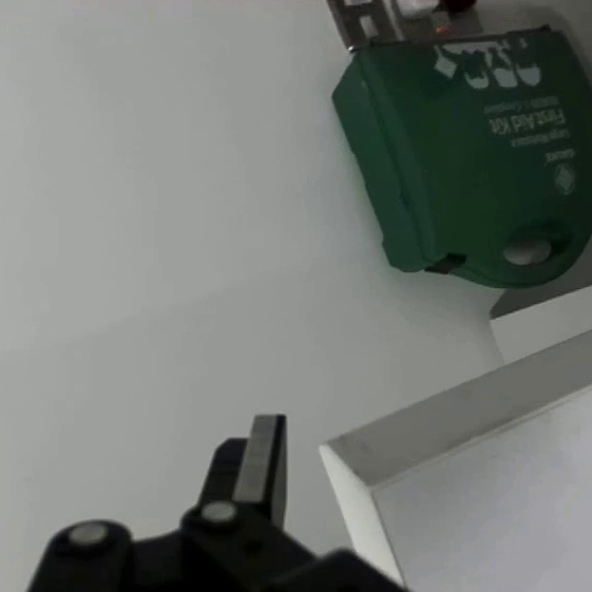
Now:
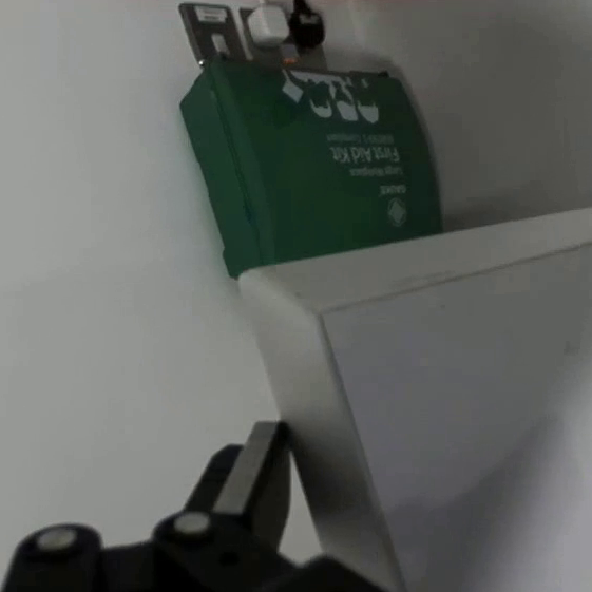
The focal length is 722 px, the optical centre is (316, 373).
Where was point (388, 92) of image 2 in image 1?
[550, 48]
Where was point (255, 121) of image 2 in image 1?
[409, 106]
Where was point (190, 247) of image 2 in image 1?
[350, 240]
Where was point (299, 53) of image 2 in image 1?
[451, 19]
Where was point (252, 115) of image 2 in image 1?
[405, 100]
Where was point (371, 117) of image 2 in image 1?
[532, 79]
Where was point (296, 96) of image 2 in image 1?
[449, 72]
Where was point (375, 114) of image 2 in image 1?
[536, 75]
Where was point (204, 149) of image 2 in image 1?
[358, 139]
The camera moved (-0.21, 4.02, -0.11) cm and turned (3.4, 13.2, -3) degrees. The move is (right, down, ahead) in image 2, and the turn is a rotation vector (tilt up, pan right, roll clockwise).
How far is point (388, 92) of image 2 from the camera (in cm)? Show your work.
In image 1: (550, 48)
Lens distortion: small
Corrected for the turn = (550, 48) rotated by (-3.4, -13.2, 3) degrees = (387, 120)
Shift in y = 120 − 92 = 28 px
Pixels from centre = 120 − 373 = -253 px
Depth = (focal length × move down − pixels from centre × move ahead) / shift = (722 × 4.02 − (-253) × (-0.11)) / 28 = (2902.44 − 27.83) / 28 = 2874.61 / 28 = 102.7 cm
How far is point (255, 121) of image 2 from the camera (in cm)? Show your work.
In image 1: (409, 106)
Lens distortion: small
Corrected for the turn = (409, 106) rotated by (-3.4, -13.2, 3) degrees = (254, 156)
Shift in y = 156 − 121 = 35 px
Pixels from centre = 156 − 373 = -217 px
Depth = (focal length × move down − pixels from centre × move ahead) / shift = (722 × 4.02 − (-217) × (-0.11)) / 35 = (2902.44 − 23.87) / 35 = 2878.57 / 35 = 82.2 cm
